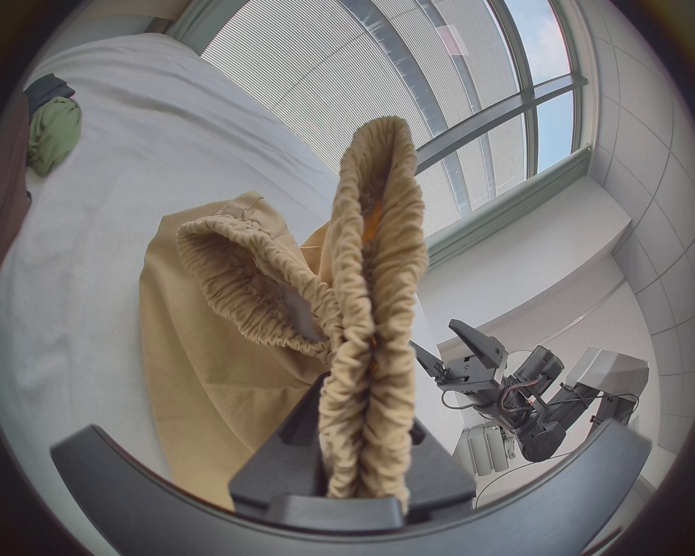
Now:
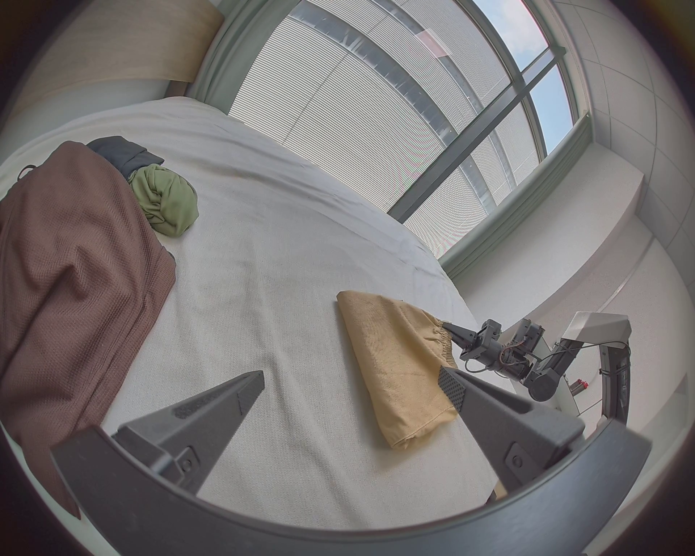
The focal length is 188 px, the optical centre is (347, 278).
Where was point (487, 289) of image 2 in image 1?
[446, 293]
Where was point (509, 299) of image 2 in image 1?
[466, 307]
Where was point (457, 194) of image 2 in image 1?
[433, 188]
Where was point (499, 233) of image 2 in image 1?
[468, 239]
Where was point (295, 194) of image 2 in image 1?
[222, 138]
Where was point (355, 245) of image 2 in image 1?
[281, 209]
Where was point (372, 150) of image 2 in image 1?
[351, 120]
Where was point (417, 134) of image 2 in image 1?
[404, 116]
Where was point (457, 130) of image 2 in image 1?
[449, 123]
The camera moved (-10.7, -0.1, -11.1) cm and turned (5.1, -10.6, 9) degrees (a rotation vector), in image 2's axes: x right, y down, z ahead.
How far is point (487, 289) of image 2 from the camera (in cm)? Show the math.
Same point in image 1: (446, 293)
Lens distortion: too large to triangulate
Depth by eye ≈ 167.7 cm
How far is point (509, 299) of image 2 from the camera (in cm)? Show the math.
Same point in image 1: (466, 307)
Lens distortion: too large to triangulate
Depth by eye ≈ 148.8 cm
